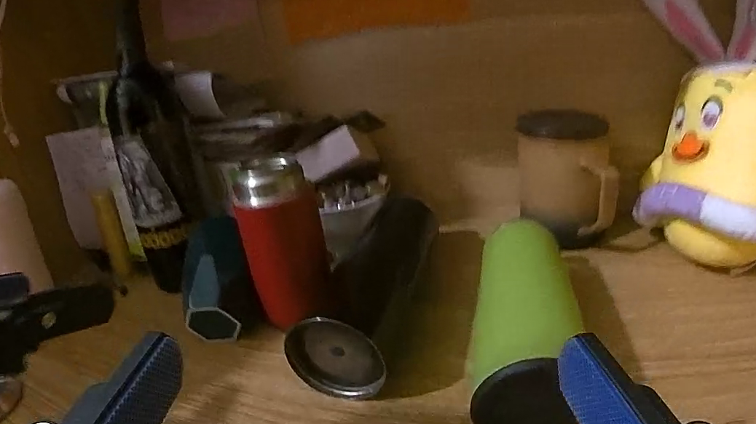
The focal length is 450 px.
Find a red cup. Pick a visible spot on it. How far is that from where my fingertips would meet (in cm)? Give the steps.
Where the fingertips would meet: at (372, 335), depth ≈ 12.9 cm
Red cup: at (282, 246), depth ≈ 30.9 cm
Ahead = object depth − fingertip depth = 30.9 − 12.9 = 18.0 cm
Right of the fingertips ≈ -6.0 cm
Down from the fingertips ≈ -1.2 cm
Distance = √(ahead² + right² + down²) = √(18.0² + (-6.0)² + (-1.2)²) = 19.0 cm
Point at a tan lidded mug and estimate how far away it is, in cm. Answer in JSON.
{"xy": [567, 181], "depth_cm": 35.7}
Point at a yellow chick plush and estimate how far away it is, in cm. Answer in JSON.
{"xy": [727, 174], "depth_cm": 25.6}
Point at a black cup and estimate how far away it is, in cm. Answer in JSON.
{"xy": [377, 305], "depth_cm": 26.9}
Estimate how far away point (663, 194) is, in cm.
29.8
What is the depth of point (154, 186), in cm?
37.2
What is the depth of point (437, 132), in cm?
47.5
